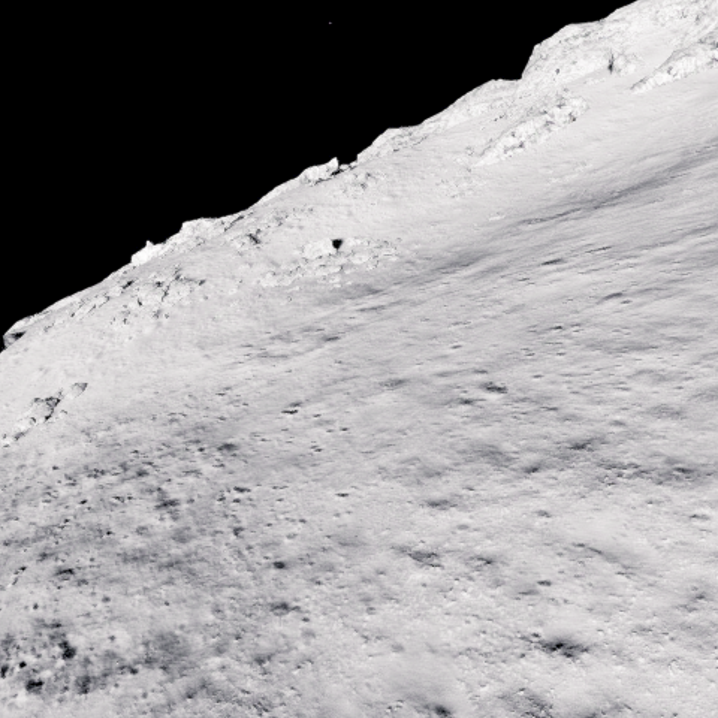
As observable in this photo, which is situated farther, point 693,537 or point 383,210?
point 383,210

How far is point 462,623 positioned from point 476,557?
140 centimetres

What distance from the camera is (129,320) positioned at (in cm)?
3944

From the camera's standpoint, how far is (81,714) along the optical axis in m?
10.1

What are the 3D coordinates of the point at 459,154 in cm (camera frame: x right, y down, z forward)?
(1009, -2023, 4621)

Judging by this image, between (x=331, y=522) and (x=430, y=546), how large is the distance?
289 cm

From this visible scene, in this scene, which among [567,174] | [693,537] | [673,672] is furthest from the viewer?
[567,174]

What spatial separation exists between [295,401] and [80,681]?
10.5 meters

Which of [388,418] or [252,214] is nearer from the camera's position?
[388,418]

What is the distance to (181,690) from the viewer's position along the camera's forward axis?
31.7ft

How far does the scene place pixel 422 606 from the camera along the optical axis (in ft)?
30.1

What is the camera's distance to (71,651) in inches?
463

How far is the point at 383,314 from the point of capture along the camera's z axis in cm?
2487

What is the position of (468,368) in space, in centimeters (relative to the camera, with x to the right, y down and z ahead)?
(382, 31, 1613)

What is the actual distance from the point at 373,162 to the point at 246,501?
47.7 m

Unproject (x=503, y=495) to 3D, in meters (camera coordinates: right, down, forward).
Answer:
(3.34, 3.12, 10.73)

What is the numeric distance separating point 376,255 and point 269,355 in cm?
1285

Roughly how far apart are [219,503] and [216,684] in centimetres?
598

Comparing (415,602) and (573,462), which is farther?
(573,462)

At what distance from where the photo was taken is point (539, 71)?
54444 mm

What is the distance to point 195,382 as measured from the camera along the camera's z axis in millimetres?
27671

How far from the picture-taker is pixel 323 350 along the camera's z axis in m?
23.6

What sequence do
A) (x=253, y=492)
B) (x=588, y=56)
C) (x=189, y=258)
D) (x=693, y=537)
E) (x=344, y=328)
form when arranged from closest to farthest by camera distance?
(x=693, y=537)
(x=253, y=492)
(x=344, y=328)
(x=189, y=258)
(x=588, y=56)
